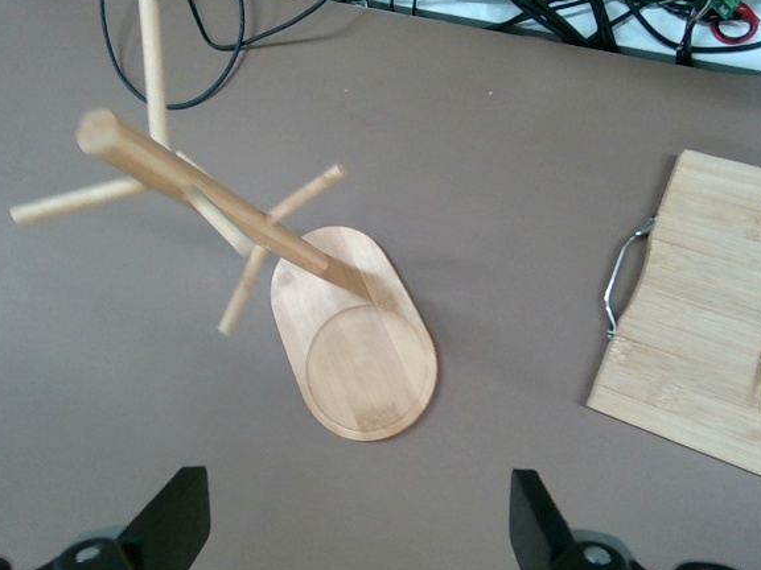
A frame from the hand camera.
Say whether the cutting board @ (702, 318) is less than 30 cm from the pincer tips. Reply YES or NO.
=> NO
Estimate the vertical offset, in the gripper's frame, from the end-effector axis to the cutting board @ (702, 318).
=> 2.9 cm up
